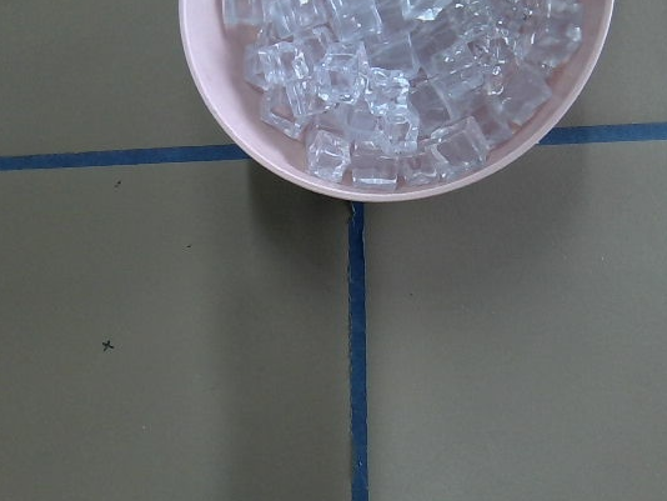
- depth margin pixel [114, 496] over pixel [375, 76] (meters): 0.080
- pixel [33, 364] ↔ pixel [114, 496] distance (meters): 0.104
- est. distance pixel [536, 305] to pixel [412, 20] (meters): 0.178
- pixel [612, 419] z distance from camera (meters): 0.333
- d_depth(pixel [33, 364], pixel [412, 20]) (meters): 0.100
- pixel [536, 305] observed depth (meters): 0.343
- depth of pixel [392, 499] (meters): 0.352
- Euclidean distance pixel [375, 76] to pixel [392, 499] (meters): 0.248
